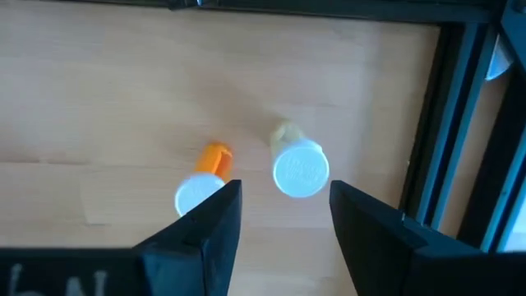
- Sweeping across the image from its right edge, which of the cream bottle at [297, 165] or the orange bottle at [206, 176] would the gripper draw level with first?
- the cream bottle
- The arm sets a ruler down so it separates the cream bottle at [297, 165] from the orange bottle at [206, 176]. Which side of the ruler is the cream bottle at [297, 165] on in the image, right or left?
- right
